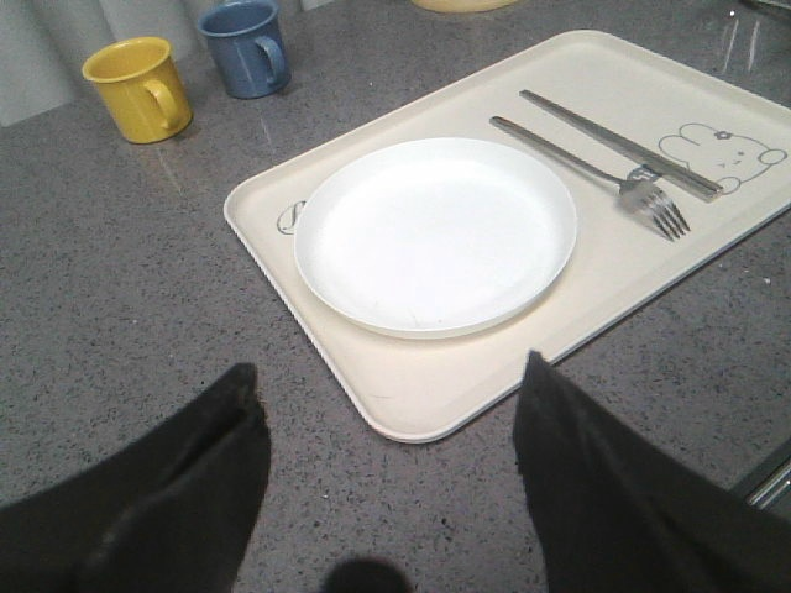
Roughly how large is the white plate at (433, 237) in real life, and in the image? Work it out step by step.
True span ≈ 18.0 cm
Opposite edges: (294, 238), (575, 238)
Span in the image = 575 − 294 = 281 px
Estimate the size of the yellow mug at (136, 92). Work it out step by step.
True span ≈ 9.3 cm
Opposite edges: (120, 41), (153, 141)
Span in the image = √((153 − 120)² + (141 − 41)²) = 105 px
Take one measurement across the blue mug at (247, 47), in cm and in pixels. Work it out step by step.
True span ≈ 6.7 cm
Opposite edges: (211, 54), (282, 42)
Span in the image = √((282 − 211)² + (54 − 42)²) = 72 px
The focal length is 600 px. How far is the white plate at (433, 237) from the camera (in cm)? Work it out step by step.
Distance from the camera = focal length × true span ÷ span in the image = 600 × 18.0 ÷ 281 = 38.4 cm
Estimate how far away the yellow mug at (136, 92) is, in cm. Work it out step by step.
Distance from the camera = focal length × true span ÷ span in the image = 600 × 9.3 ÷ 105 = 53.1 cm
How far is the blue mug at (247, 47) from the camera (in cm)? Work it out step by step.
Distance from the camera = focal length × true span ÷ span in the image = 600 × 6.7 ÷ 72 = 55.8 cm
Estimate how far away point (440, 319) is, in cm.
36.0
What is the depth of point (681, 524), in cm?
6.8
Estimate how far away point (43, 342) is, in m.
0.40
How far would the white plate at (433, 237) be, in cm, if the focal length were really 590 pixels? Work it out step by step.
Distance from the camera = focal length × true span ÷ span in the image = 590 × 18.0 ÷ 281 = 37.8 cm
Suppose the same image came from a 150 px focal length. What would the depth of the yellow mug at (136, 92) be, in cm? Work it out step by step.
Distance from the camera = focal length × true span ÷ span in the image = 150 × 9.3 ÷ 105 = 13.3 cm
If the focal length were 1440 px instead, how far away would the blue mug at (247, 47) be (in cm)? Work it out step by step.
Distance from the camera = focal length × true span ÷ span in the image = 1440 × 6.7 ÷ 72 = 134.0 cm
